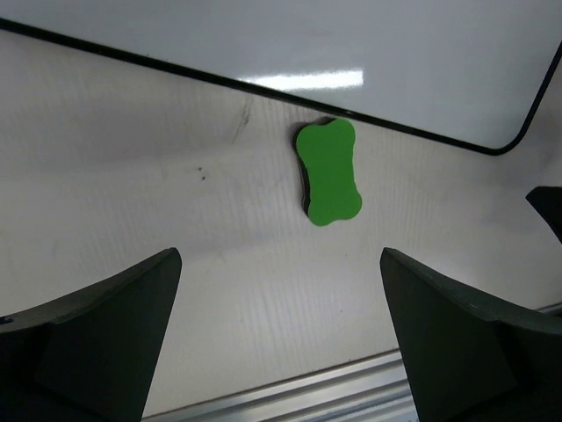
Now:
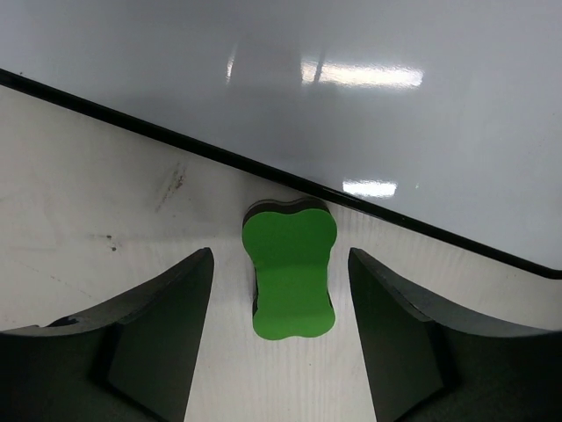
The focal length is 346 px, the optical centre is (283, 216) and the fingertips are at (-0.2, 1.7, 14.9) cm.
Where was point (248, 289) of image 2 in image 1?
[296, 196]
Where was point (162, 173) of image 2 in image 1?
[235, 114]
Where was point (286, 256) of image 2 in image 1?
[324, 158]
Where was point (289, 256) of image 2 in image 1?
[326, 158]
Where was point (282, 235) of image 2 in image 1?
[320, 142]
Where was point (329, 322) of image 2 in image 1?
[358, 204]
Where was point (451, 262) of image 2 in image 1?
[428, 155]
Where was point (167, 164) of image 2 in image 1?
[238, 107]
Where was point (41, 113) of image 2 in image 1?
[154, 80]
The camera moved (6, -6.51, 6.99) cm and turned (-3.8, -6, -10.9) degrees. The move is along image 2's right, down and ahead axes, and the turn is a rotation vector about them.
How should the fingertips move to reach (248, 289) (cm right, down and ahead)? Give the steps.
Match in image 1: (296, 196)
Lens distortion: small
With the camera's turn undone = (296, 196) rotated by (3.8, 6, 10.9) degrees = (338, 179)
Disparity in y = 179 - 289 = -110 px
Pixels from centre = 179 - 216 = -37 px
Depth = (focal length * move down - pixels from centre * move ahead) / disparity = (346 * (-6.51) - (-37) * 6.99) / (-110) = (-2252.46 - (-258.63)) / (-110) = -1993.83 / (-110) = 18.1 cm
Right of the camera = (x - centre x) * depth / focal length = (248 - 283) * 18.1 / 346 = -1.8 cm
Down from the camera = (y - centre y) * depth / focal length = (289 - 216) * 18.1 / 346 = 3.8 cm
Offset = (right, down, depth) - fingertips = (-1.8, 3.8, 18.1) - (-0.2, 1.7, 14.9) = (-1.6, 2.1, 3.2) cm
Would closing now pinch that exact spot? no
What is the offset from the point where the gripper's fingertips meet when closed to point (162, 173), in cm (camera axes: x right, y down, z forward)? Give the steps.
Match in image 1: (235, 114)
Lens distortion: small
With the camera's turn undone = (235, 114) rotated by (3.8, 6, 10.9) degrees = (293, 85)
Disparity in x = 293 - 162 = 131 px
Pixels from centre = 293 - 283 = 10 px
Depth = (focal length * move right - pixels from centre * move ahead) / disparity = (346 * 6 - 10 * 6.99) / 131 = (2076 - 69.9) / 131 = 2006.1 / 131 = 15.3 cm
Right of the camera = (x - centre x) * depth / focal length = (162 - 283) * 15.3 / 346 = -5.4 cm
Down from the camera = (y - centre y) * depth / focal length = (173 - 216) * 15.3 / 346 = -1.9 cm
Offset = (right, down, depth) - fingertips = (-5.4, -1.9, 15.3) - (-0.2, 1.7, 14.9) = (-5.2, -3.6, 0.4) cm
Would closing now pinch that exact spot? no
